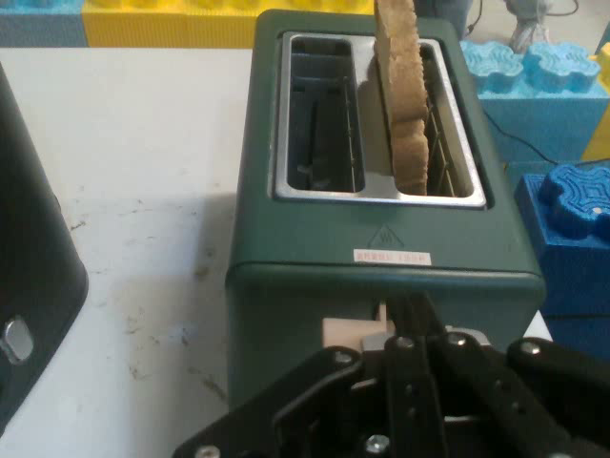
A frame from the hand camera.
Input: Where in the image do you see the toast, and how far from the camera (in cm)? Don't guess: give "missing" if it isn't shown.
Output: (406,94), 24.0 cm
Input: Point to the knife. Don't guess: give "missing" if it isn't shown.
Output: missing
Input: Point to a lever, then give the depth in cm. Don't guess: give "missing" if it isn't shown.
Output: (344,334), 21.5 cm
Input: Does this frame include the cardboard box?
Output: nope
